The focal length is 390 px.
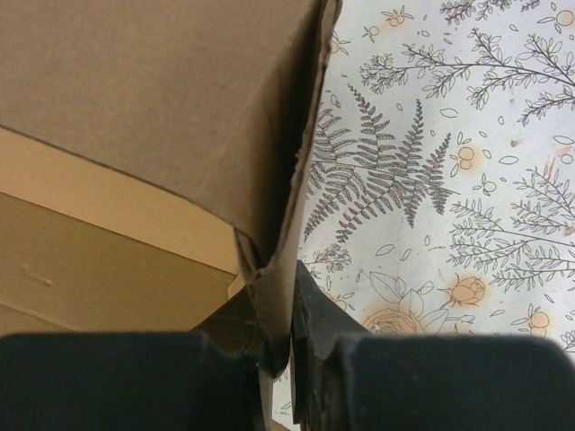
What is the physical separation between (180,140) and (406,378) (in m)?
0.048

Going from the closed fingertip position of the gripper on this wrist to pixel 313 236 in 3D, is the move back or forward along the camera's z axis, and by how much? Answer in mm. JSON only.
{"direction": "forward", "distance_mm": 103}

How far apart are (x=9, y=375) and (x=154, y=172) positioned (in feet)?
0.112

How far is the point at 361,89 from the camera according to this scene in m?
0.244

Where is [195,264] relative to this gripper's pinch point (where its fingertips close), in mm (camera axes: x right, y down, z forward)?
(-55, 10, 87)

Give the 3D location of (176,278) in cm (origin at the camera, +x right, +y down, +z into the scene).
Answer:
(-6.6, 3.8, 23.2)

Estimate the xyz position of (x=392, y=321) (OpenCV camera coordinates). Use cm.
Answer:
(6.6, 6.8, 24.6)

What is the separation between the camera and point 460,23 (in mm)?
234

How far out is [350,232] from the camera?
24.8 centimetres

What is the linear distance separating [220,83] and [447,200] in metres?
0.203

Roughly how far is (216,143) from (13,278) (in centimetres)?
22.4

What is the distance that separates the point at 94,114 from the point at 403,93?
0.703 feet

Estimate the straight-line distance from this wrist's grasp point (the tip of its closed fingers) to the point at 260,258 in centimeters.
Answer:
7.1

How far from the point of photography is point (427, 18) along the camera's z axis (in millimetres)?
237

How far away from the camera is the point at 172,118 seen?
6.4 cm

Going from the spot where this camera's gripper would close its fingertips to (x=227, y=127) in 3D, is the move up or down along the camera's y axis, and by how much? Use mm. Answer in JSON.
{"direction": "up", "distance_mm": 35}

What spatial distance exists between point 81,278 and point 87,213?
3.9 centimetres

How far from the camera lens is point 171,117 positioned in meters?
0.064

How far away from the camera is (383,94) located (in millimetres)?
242

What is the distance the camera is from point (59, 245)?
9.13 inches

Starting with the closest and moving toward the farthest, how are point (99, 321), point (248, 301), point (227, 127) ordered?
1. point (227, 127)
2. point (248, 301)
3. point (99, 321)

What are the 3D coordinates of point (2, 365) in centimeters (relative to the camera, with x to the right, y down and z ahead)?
(-2.4, 1.3, 3.2)

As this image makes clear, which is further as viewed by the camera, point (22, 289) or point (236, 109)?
point (22, 289)

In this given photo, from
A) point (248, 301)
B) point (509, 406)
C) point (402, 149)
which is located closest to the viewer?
point (509, 406)

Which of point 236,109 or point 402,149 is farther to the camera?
point 402,149

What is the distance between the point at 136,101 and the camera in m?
0.064

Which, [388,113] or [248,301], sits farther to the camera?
[388,113]
